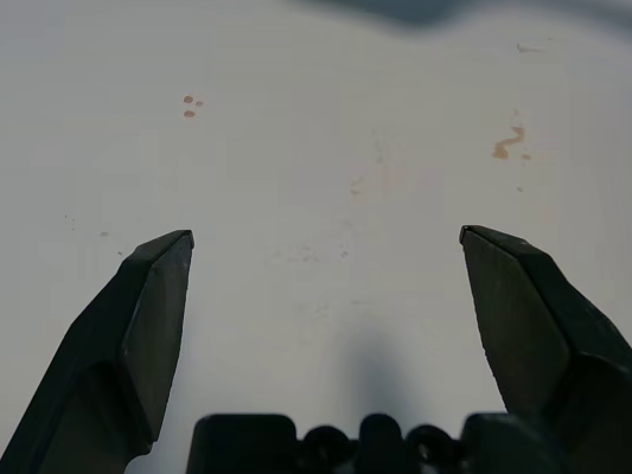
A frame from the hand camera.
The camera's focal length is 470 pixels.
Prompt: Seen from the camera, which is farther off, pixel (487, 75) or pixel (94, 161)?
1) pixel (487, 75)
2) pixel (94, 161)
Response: 1) pixel (487, 75)

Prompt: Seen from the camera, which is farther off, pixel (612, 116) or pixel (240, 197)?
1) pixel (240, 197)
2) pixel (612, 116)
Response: 2) pixel (612, 116)

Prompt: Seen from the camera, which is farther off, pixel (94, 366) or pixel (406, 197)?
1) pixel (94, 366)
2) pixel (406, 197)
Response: 2) pixel (406, 197)

